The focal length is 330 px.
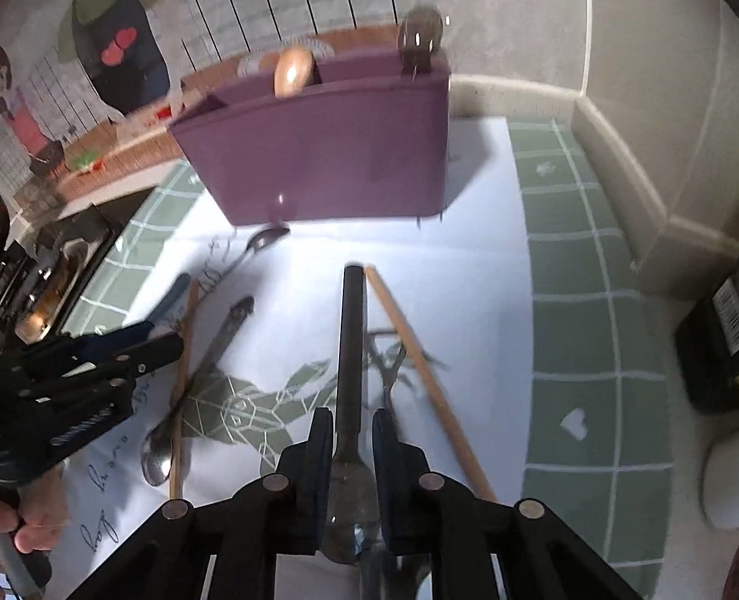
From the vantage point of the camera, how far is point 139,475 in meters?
0.14

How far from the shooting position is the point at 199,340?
0.20 metres

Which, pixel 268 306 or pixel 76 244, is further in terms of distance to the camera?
pixel 76 244

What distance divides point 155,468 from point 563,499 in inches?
8.66

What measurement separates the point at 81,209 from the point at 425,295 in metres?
0.64

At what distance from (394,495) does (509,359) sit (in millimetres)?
111

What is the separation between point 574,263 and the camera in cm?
17.5

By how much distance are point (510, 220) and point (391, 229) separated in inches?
3.32

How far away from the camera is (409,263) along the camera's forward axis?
0.21 meters

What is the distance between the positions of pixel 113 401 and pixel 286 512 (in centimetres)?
10.1

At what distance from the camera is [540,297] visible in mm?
174

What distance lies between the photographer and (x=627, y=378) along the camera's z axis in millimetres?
127

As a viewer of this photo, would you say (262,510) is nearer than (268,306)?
Yes

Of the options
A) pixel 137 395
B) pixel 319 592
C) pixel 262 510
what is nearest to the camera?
pixel 262 510

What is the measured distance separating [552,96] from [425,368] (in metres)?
0.30

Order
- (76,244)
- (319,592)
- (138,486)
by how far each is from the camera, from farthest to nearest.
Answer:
(76,244)
(138,486)
(319,592)

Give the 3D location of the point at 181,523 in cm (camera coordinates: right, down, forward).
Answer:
(-4.1, 4.8, 5.2)

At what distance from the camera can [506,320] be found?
0.17 metres

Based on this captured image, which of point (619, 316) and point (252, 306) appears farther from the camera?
point (252, 306)

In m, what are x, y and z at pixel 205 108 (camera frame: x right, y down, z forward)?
(-0.127, -0.157, 0.209)

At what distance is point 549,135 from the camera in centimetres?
24.6

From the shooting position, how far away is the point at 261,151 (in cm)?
19.2

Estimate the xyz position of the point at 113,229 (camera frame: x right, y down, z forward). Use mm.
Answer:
(-312, -97, 312)
